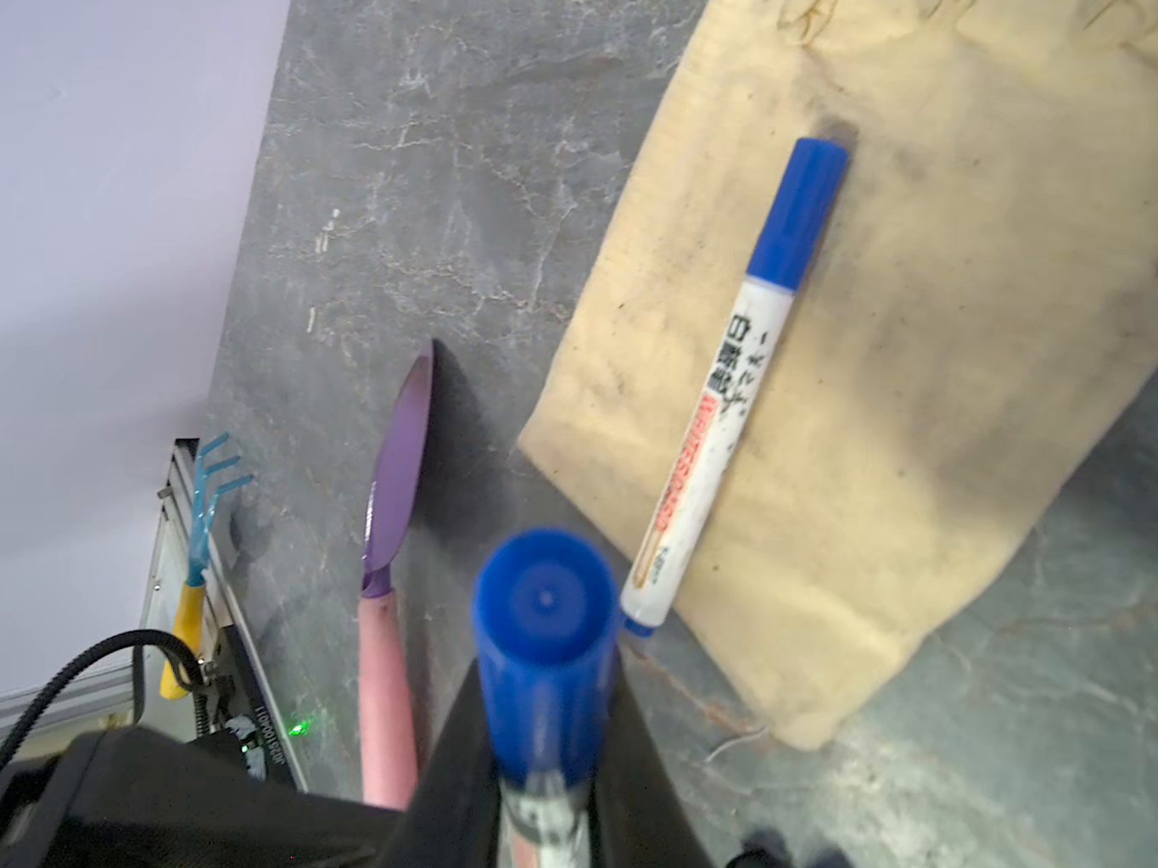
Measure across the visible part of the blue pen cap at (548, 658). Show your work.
Physical span ≈ 1.3 cm
Edges: (479, 658), (616, 658)
Span in the image = 616 - 479 = 137 px
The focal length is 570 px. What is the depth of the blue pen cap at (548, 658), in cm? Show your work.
Depth = focal length * physical span / span in the image = 570 * 1.3 / 137 = 5.4 cm
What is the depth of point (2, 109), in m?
0.403
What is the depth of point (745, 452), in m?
0.162
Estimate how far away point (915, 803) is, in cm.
13.6
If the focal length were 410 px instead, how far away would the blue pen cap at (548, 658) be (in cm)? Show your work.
Depth = focal length * physical span / span in the image = 410 * 1.3 / 137 = 3.9 cm
